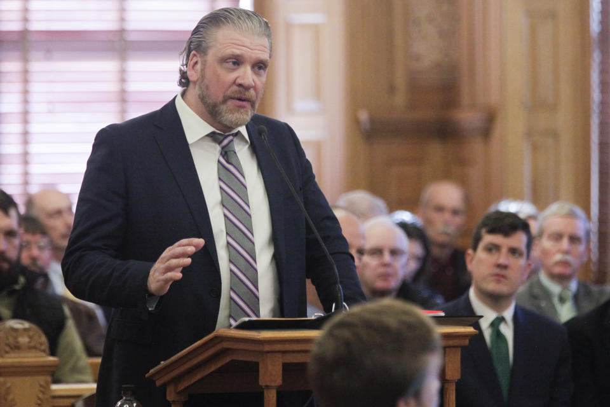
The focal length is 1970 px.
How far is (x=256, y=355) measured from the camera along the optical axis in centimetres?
436

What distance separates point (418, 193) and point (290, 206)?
1010cm

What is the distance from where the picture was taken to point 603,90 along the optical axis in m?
15.3

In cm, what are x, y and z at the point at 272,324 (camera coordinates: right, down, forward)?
(-8, 28, 454)

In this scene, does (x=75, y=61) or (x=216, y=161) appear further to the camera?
(x=75, y=61)

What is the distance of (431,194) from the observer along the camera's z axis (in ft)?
46.4

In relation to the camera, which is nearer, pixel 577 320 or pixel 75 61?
pixel 577 320

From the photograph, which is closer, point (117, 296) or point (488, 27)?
point (117, 296)

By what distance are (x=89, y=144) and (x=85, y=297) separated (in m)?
10.5

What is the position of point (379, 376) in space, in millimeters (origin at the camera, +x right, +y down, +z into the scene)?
(123, 285, 3242)

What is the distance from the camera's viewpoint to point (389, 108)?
15492 mm

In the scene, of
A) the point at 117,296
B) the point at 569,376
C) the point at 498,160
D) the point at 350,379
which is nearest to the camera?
the point at 350,379

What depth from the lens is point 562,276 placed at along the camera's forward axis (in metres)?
11.0

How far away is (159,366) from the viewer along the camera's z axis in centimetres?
487

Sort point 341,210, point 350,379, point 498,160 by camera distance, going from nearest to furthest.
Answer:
point 350,379
point 341,210
point 498,160

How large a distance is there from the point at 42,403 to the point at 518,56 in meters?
8.46

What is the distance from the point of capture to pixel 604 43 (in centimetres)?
1520

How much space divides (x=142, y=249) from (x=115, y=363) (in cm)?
32

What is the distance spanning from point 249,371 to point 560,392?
10.3ft

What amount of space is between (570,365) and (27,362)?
254 cm

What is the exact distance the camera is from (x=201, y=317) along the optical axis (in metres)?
5.21

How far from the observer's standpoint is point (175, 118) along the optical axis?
5660mm

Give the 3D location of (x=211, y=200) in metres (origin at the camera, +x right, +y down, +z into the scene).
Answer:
(-0.26, -0.01, 5.45)
